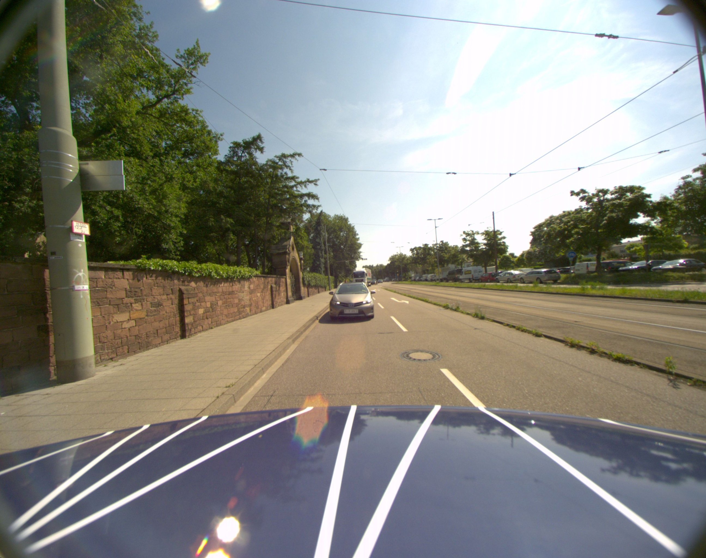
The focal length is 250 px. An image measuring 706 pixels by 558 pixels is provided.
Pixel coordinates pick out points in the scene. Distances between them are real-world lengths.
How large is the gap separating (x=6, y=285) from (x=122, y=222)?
7911 mm

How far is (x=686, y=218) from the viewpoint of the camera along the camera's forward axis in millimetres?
19729

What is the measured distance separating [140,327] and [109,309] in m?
0.80

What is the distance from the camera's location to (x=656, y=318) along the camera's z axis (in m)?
7.30

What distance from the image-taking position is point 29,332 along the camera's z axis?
3371mm

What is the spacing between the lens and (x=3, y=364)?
11.3ft

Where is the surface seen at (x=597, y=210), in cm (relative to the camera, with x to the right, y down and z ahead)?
(2231, -653, 2272)

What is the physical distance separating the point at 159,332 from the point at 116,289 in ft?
4.81

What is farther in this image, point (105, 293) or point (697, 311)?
point (697, 311)

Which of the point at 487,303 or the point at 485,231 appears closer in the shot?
the point at 487,303

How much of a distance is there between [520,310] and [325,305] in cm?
1030

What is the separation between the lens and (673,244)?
36687 millimetres

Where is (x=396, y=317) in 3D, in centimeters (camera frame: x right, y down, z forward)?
(182, 153, 1079)

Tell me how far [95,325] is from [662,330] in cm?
1254

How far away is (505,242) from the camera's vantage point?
3887cm

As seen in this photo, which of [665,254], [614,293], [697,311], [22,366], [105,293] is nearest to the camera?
[22,366]

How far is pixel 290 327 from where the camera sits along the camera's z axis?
331 inches

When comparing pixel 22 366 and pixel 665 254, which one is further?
pixel 665 254

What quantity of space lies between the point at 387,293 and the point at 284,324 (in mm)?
18547

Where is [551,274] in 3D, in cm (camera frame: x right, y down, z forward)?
(2005, -76, 2522)

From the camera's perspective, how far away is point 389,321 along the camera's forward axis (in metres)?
9.72

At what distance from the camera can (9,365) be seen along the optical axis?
128 inches

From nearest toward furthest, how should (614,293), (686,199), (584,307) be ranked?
(584,307) → (614,293) → (686,199)
